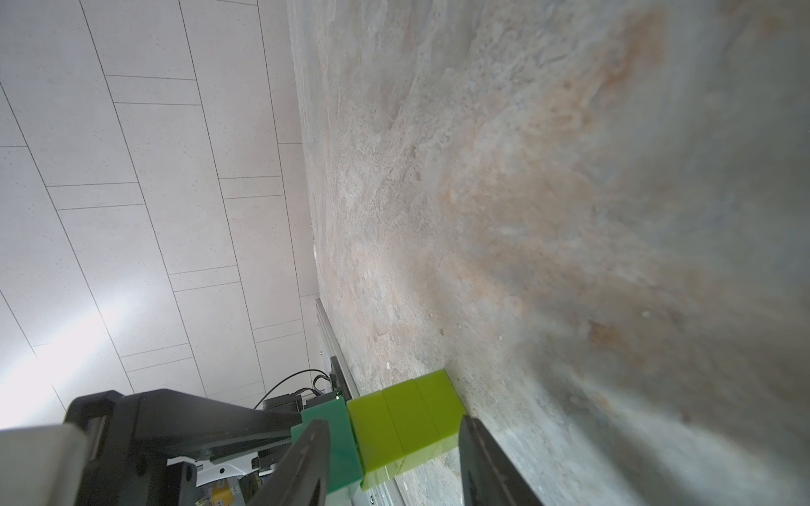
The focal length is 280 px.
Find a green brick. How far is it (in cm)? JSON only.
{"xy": [372, 424], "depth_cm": 13.9}
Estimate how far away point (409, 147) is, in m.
0.161
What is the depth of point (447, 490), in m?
0.190
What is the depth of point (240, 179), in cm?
60.6
